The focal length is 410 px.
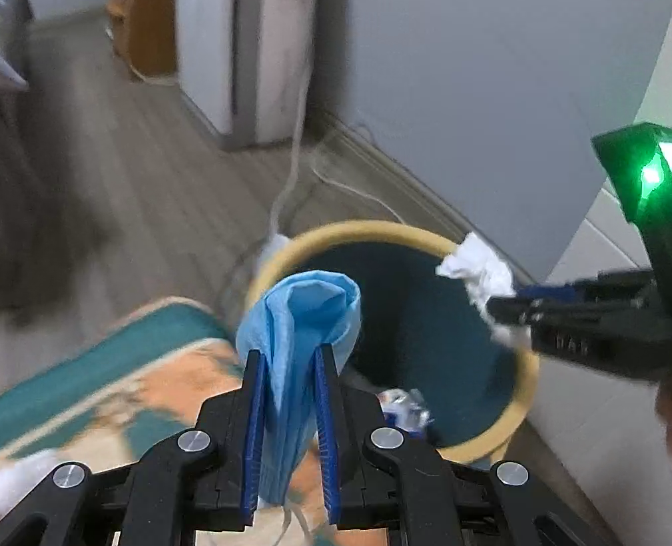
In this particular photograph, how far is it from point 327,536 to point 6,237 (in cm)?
67.7

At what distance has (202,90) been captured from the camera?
38.30 inches

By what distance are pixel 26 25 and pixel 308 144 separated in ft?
5.376

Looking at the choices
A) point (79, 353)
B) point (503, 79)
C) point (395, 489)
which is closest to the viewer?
point (395, 489)

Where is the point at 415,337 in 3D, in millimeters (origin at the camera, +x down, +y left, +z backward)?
(79, -99, -497)

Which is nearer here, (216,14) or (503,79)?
(503,79)

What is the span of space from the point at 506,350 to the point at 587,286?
157 millimetres

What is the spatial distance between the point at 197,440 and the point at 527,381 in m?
0.313

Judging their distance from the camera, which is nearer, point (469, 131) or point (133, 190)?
point (469, 131)

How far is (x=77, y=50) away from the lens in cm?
152.9

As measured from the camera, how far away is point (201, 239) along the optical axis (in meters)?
0.746

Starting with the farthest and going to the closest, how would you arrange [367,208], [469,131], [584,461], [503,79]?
[367,208] > [469,131] > [503,79] > [584,461]

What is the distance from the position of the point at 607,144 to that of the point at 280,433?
0.532ft

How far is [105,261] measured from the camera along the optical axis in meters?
0.666

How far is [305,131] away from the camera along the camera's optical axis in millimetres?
1070

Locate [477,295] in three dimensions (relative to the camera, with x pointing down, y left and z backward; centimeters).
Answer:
(1.5, -9.8, -27.0)

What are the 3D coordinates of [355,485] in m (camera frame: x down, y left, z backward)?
(0.040, -0.005, -0.071)

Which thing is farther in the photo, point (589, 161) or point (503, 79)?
point (503, 79)

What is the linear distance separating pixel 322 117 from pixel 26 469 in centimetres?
102.6

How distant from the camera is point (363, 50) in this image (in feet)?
2.729

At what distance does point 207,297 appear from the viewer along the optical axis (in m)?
0.655

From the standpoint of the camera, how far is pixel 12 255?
556mm

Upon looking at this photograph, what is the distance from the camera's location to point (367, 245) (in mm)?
424
